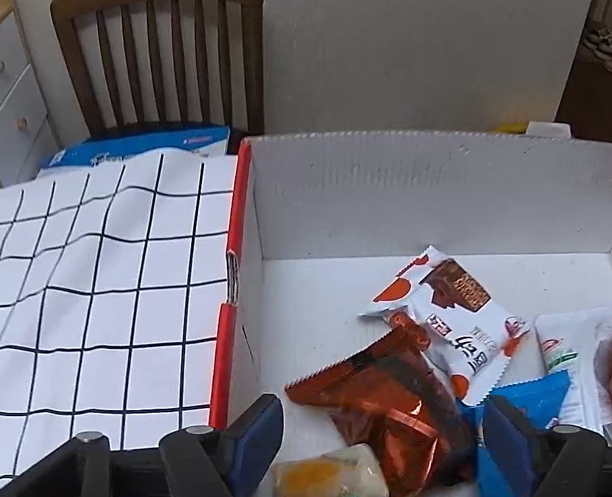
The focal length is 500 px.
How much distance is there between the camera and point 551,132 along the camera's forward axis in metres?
1.13

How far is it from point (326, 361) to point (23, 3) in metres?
0.98

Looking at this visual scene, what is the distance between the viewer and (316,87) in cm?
109.6

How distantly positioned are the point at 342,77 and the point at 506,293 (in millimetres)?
864

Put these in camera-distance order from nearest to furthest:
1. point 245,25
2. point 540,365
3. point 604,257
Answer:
1. point 540,365
2. point 604,257
3. point 245,25

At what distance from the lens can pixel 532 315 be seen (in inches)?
12.42

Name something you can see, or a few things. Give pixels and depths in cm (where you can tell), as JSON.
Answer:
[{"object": "blue packet", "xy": [531, 401]}, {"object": "small yellow-green candy pack", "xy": [326, 485], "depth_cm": 21.6}, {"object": "white chocolate-wafer packet", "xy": [457, 320], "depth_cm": 28.1}, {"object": "blue-white box", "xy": [141, 149]}, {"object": "copper-red packet", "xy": [390, 408], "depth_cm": 23.1}]

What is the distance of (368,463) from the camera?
0.23m

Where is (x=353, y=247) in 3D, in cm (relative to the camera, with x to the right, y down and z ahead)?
(3.2, -0.1, 34.6)

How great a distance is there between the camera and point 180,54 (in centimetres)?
94.7

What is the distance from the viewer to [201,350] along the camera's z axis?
1.019 feet

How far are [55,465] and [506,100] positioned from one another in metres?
1.28

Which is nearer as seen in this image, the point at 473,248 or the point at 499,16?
the point at 473,248

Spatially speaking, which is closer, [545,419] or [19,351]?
[545,419]

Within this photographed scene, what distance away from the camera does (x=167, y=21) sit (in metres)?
0.91

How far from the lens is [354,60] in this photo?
1.05 metres

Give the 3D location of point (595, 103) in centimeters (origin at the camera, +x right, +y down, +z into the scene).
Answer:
(123.4, -66.3, 187.4)

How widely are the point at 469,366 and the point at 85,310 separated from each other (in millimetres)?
260
